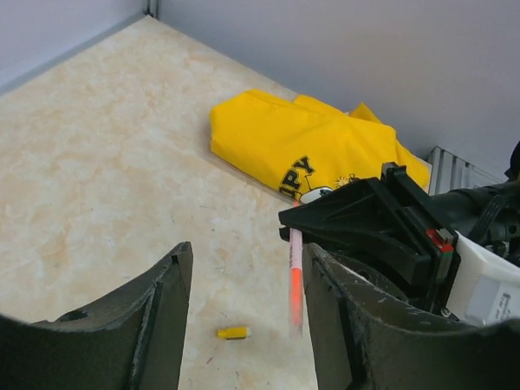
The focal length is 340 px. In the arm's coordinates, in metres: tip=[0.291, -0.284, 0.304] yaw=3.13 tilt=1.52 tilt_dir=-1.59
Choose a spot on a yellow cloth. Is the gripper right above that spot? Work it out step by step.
Yellow cloth: at (301, 146)
Going straight down, the gripper lands at: (201, 379)
Error right in the image ≈ 0.126 m
Error up in the image ≈ 0.339 m
Image right, in the arm's axes = (cos(yaw), sin(yaw)) = (cos(3.13), sin(3.13)) = (-1.000, 0.012)
Image up, in the arm's axes = (-sin(yaw), cos(yaw)) = (-0.012, -1.000)
Move = error right × image right + error up × image up = 0.126 × (-1.000, 0.012) + 0.339 × (-0.012, -1.000) = (-0.130, -0.337) m
Goal = tip + move = (0.291, -0.284) + (-0.130, -0.337) = (0.161, -0.621) m
Length of the move = √((-0.130)² + (-0.337)²) = 0.361 m
Lined up (within 0.02 m)? 0.361 ≥ 0.02, so no
